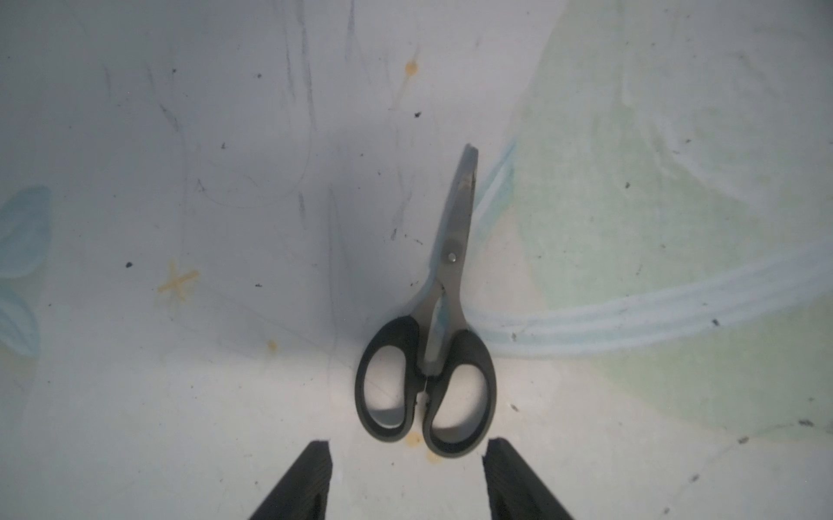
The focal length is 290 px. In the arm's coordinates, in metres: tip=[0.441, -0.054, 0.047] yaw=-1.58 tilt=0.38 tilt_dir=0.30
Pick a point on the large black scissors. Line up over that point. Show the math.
Large black scissors: at (429, 371)
Going straight down, the gripper lands at: (417, 392)
Error right in the picture ≈ 0.005 m
Error up in the picture ≈ 0.008 m
Picture right, in the arm's axes = (cos(yaw), sin(yaw)) = (cos(-1.58), sin(-1.58)) = (-0.009, -1.000)
Picture up, in the arm's axes = (-sin(yaw), cos(yaw)) = (1.000, -0.009)
Move = error right * picture right + error up * picture up = 0.005 * (-0.009, -1.000) + 0.008 * (1.000, -0.009) = (0.008, -0.005) m
New position = tip + move = (0.441, -0.054) + (0.008, -0.005) = (0.449, -0.059) m
Length of the move = sqrt(0.008^2 + (-0.005)^2) = 0.009 m
Lined up to begin with (within 0.02 m)? 0.009 < 0.02, so yes
